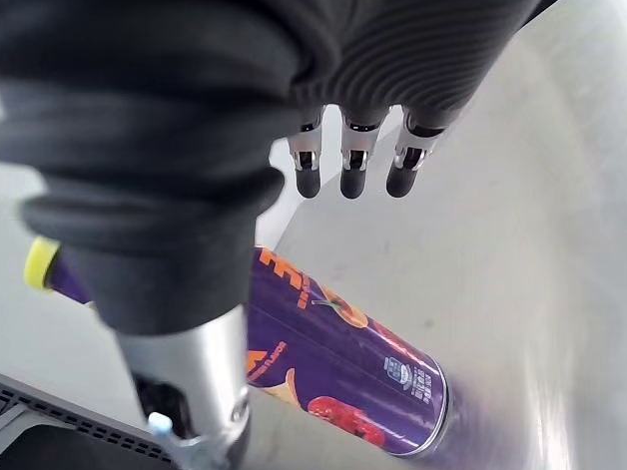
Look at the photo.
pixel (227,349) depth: 69 millimeters.
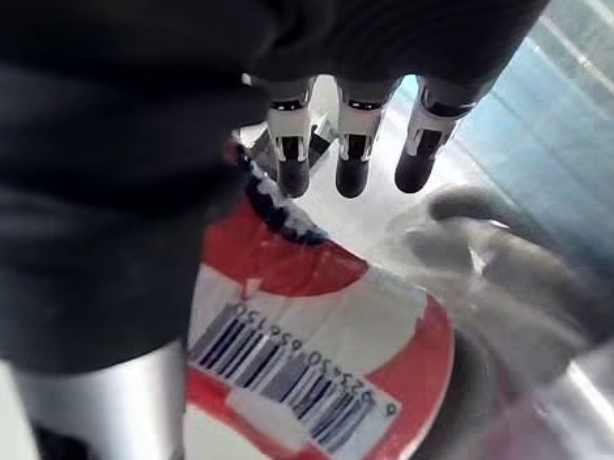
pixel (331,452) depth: 111 millimeters.
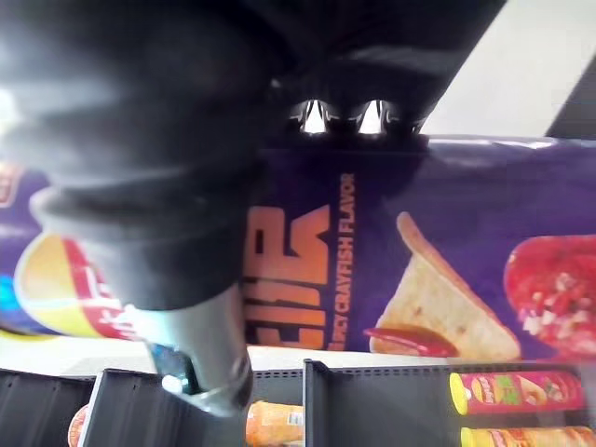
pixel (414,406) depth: 664 millimeters.
